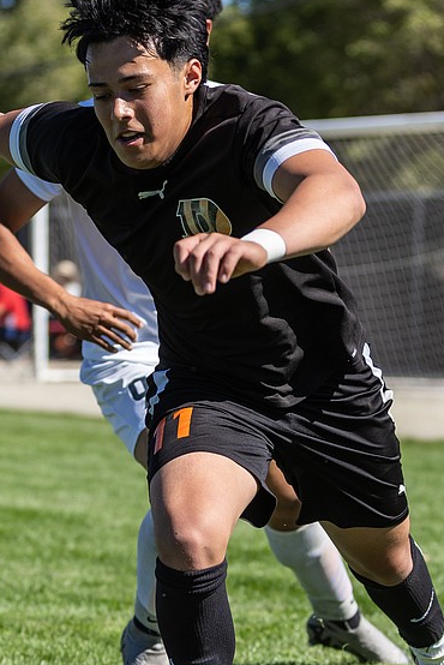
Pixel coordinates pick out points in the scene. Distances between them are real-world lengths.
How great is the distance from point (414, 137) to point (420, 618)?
611 inches

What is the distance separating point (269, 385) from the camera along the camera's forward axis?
3.70 meters

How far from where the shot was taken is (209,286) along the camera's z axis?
111 inches

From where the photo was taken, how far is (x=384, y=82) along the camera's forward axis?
34799 millimetres

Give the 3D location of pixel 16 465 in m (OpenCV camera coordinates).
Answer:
(-1.73, 1.11, 12.15)

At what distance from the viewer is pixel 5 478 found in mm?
11230

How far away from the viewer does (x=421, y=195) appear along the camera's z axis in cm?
2211

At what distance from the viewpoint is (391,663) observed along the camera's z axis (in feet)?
17.6

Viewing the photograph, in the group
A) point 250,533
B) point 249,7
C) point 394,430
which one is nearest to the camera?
point 394,430

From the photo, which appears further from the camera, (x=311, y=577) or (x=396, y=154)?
(x=396, y=154)

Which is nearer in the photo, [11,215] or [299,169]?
[299,169]

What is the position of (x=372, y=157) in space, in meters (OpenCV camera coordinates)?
(2.06, -2.38, 20.18)

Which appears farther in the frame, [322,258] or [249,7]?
[249,7]

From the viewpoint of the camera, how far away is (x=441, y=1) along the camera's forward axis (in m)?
32.9

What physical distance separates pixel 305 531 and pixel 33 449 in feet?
28.6

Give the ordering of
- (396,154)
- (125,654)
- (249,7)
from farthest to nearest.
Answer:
1. (249,7)
2. (396,154)
3. (125,654)

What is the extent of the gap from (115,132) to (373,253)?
61.6ft

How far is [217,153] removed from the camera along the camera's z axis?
3541 millimetres

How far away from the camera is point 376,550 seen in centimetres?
395

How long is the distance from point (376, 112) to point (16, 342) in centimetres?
1460

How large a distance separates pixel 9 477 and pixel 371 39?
990 inches

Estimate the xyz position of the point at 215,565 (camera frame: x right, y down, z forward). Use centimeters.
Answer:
(-2, 55, 340)

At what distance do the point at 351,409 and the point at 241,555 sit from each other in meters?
4.32
